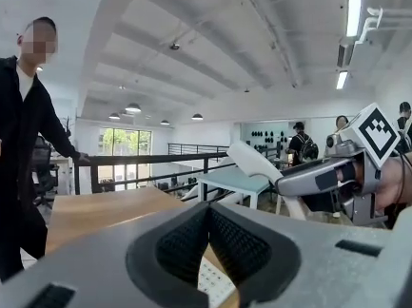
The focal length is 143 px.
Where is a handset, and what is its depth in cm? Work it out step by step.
Pixel: (256, 161)
Opposite edges: (245, 174), (261, 155)
Size in pixels = sqrt((261 - 245)^2 + (174 - 155)^2) = 25 px
Actual size ≈ 3.6 cm
Depth = focal length * actual size / size in pixels = 143 * 3.6 / 25 = 20.6 cm
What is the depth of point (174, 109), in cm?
669.5
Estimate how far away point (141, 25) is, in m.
2.57
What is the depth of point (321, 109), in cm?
419.8
